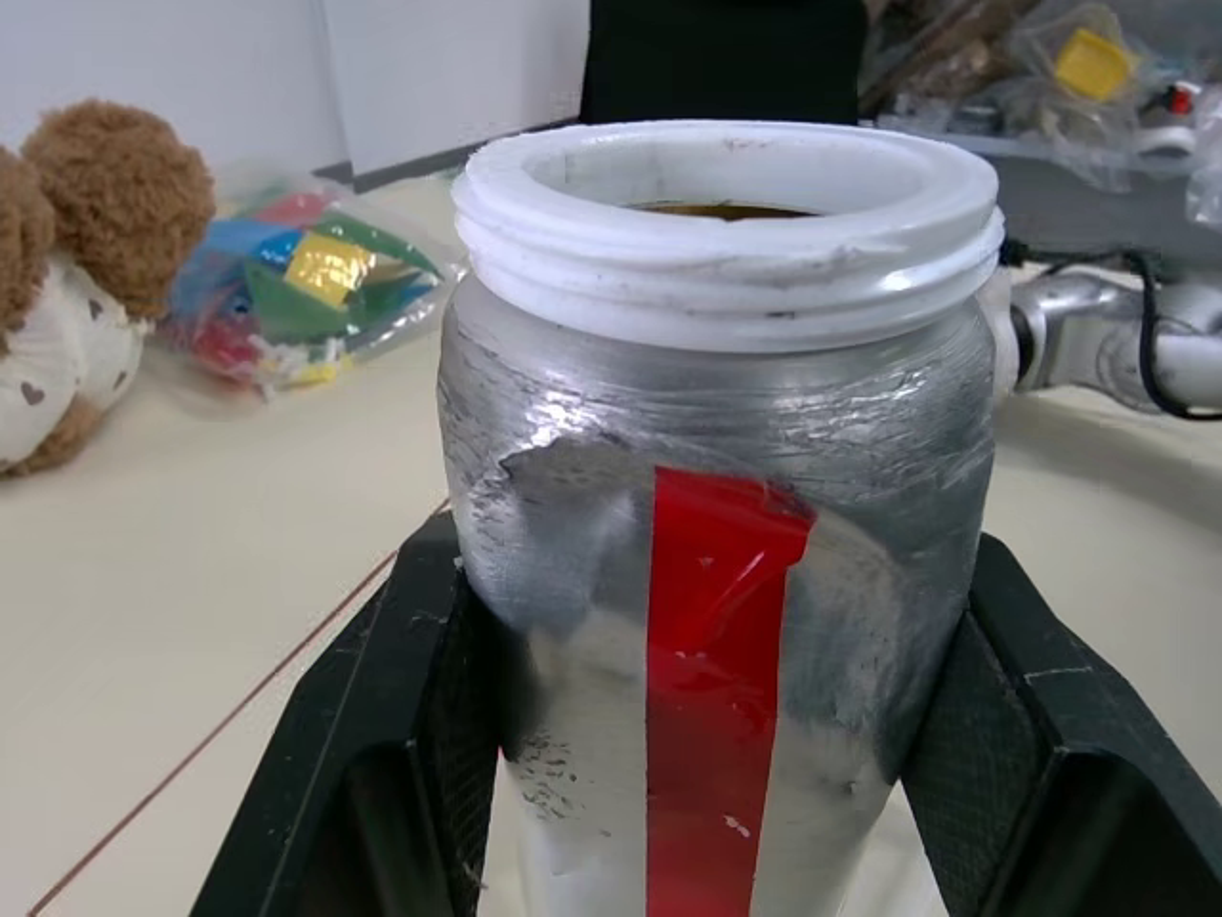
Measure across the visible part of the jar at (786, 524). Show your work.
Actual size ≈ 4.5 cm
Edge pixels: (456, 513), (979, 531)
Size in the image = √((979 − 456)² + (531 − 513)²) = 523 px
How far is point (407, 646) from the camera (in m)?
0.07
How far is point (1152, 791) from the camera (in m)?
0.06
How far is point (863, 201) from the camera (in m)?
0.07
